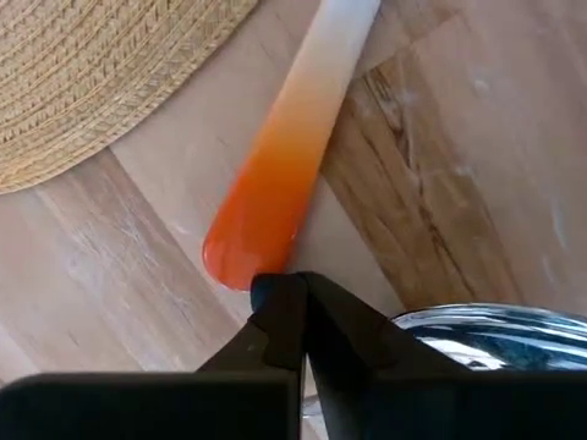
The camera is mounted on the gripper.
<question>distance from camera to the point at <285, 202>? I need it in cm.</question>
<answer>9.8 centimeters</answer>
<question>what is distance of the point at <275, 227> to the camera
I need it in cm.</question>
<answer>9.8 centimeters</answer>
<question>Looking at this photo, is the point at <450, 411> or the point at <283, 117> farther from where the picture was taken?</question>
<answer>the point at <283, 117></answer>
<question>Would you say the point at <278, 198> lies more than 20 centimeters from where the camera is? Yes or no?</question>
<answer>no</answer>
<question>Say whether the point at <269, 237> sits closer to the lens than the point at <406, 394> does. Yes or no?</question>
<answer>no</answer>
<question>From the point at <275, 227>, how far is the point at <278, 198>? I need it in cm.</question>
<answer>0.7 centimeters</answer>
